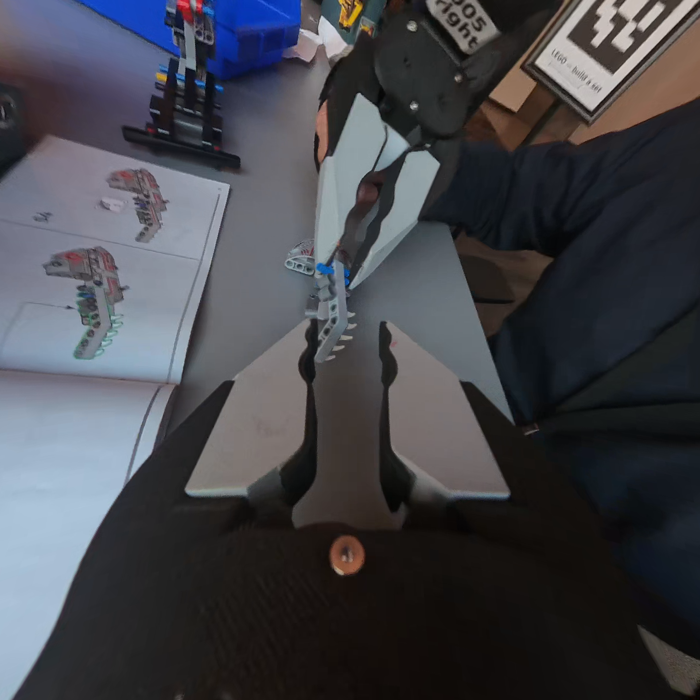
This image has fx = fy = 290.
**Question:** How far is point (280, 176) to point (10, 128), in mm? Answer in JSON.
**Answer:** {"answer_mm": 188}

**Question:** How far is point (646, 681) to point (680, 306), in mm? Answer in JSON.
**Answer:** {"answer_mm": 292}

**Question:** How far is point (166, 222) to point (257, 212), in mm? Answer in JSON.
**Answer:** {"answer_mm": 75}

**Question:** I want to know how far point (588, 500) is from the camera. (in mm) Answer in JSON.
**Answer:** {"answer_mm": 249}

